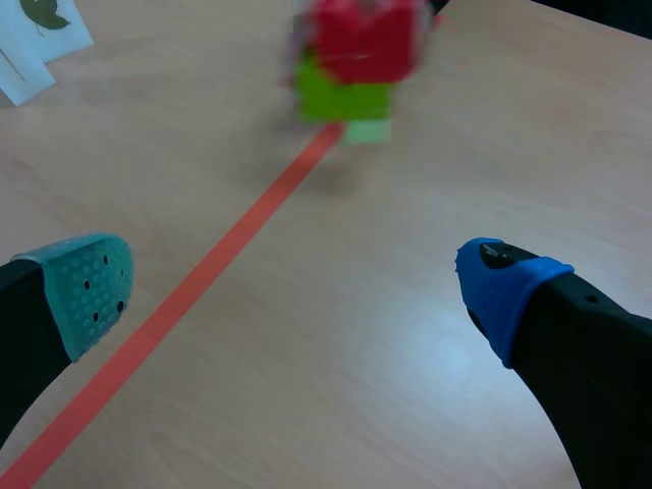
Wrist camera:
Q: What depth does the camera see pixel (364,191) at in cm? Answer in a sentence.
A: In this image, the depth of pixel (364,191) is roughly 35.3 cm.
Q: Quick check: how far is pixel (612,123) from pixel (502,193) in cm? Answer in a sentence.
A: Taking depth into account, pixel (612,123) and pixel (502,193) are 15.4 cm apart.
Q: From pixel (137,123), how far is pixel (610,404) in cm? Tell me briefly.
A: Going straight from pixel (137,123) to pixel (610,404) covers 43.1 cm.
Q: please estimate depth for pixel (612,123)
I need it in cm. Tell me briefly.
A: The depth at pixel (612,123) is 39.2 cm.
